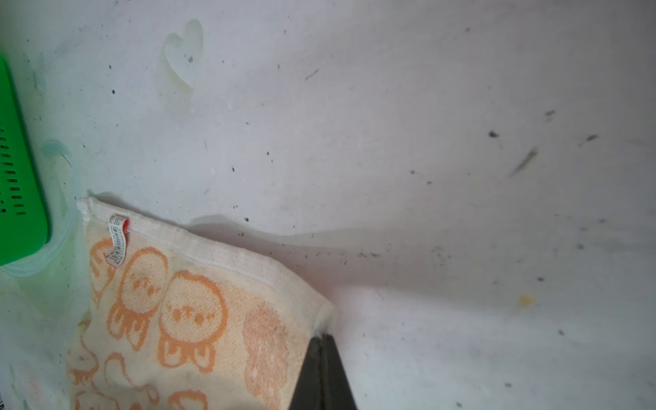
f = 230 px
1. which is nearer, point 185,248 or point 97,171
Point 185,248.
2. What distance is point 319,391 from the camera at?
6.3 cm.
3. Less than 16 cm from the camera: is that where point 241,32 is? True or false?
True.
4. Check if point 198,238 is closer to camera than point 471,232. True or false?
False.
